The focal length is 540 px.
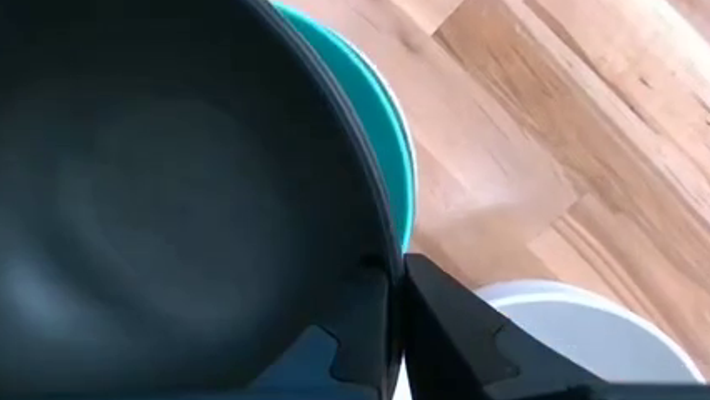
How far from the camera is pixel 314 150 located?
0.408ft

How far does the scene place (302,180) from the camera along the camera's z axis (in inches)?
5.13

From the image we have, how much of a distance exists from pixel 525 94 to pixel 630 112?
53mm

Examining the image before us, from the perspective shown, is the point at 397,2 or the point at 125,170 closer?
the point at 125,170

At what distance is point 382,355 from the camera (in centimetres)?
6.7

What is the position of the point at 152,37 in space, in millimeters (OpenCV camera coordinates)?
(-46, -37, 120)

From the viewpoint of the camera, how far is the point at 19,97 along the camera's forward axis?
12.9cm

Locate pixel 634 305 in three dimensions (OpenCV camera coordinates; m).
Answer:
(0.154, 0.058, 0.301)

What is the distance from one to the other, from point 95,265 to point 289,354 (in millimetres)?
99

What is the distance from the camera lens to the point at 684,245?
0.289m

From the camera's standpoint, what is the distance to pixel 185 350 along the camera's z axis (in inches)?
5.66

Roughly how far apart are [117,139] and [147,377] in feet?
0.206

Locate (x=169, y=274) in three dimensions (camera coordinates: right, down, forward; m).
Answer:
(-0.050, 0.020, 0.144)

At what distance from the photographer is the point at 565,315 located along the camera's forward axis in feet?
0.862

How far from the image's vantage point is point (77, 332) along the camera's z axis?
0.143 m

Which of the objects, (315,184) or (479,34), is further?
(479,34)

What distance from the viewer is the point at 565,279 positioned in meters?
0.302

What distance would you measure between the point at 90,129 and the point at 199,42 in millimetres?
40

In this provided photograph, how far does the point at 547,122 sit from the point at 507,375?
24.4cm

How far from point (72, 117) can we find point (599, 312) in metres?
0.237

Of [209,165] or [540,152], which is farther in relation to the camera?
[540,152]
